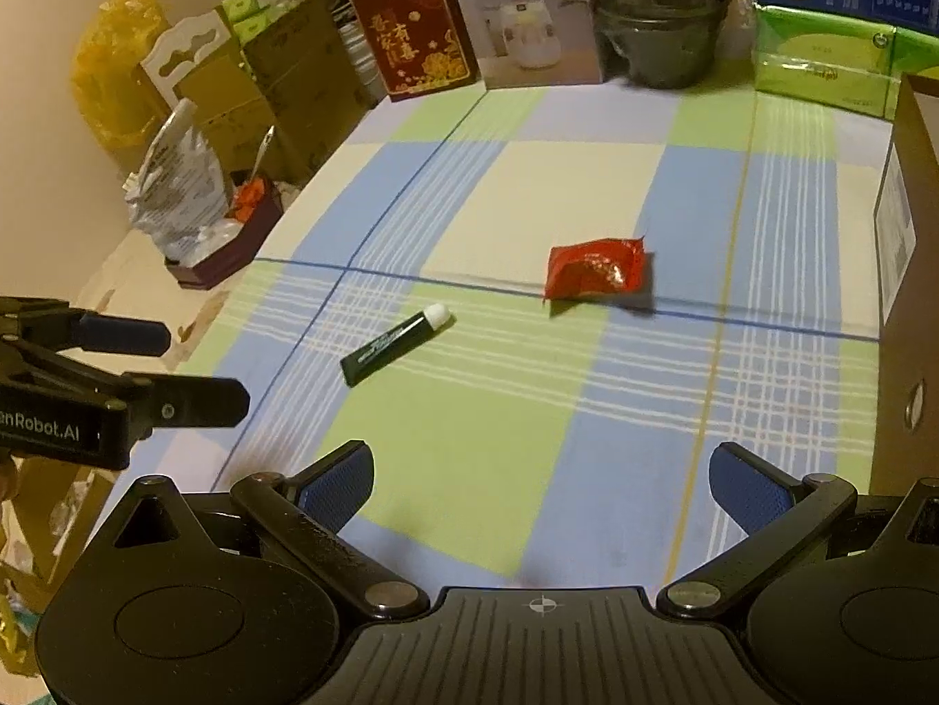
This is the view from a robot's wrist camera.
Please tell me how long the red snack packet located at [596, 276] is. -> Around 2.4 inches long.
I'm about to grab the red snack packet located at [596, 276]. How wide is it? -> I'd put it at 1.3 inches.
What's the camera's distance to the white cap located at [436, 315]? -> Somewhere near 13.0 inches.
How much distance separates the camera from the red snack packet located at [596, 276]? -> Its depth is about 12.1 inches.
